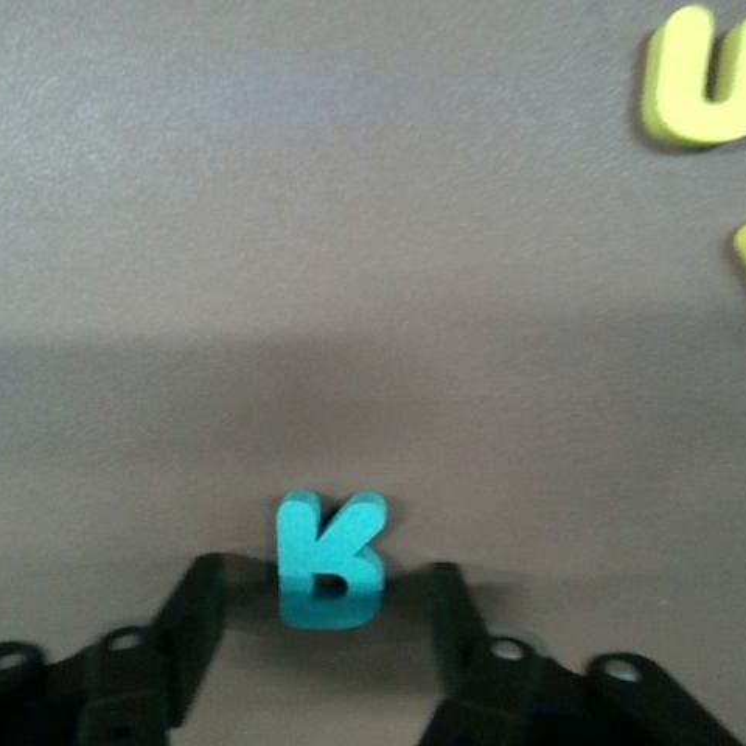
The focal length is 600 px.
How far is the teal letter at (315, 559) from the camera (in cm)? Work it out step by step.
Real span ≈ 2.4 cm
Edge pixels: (278, 559), (379, 559)
Span in pixels = 379 - 278 = 101 px
Distance from the camera = focal length · real span / span in pixels = 600 · 2.4 / 101 = 14.3 cm
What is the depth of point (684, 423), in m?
0.14
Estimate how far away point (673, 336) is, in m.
0.14
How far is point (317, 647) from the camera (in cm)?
15.7
